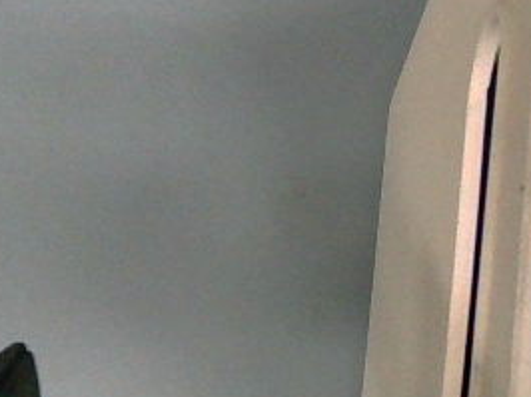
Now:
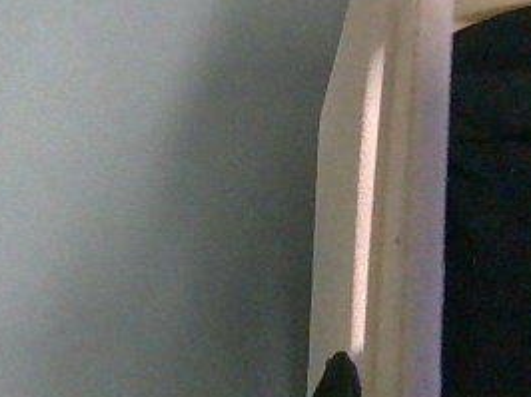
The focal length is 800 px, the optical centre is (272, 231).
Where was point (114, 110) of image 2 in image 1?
out of view
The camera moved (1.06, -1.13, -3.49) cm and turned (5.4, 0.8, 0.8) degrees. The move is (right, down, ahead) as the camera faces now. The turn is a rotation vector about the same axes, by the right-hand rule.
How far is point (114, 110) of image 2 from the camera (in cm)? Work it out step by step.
Same point in image 1: out of view, so can't triangulate
Depth ~ 37.9 cm
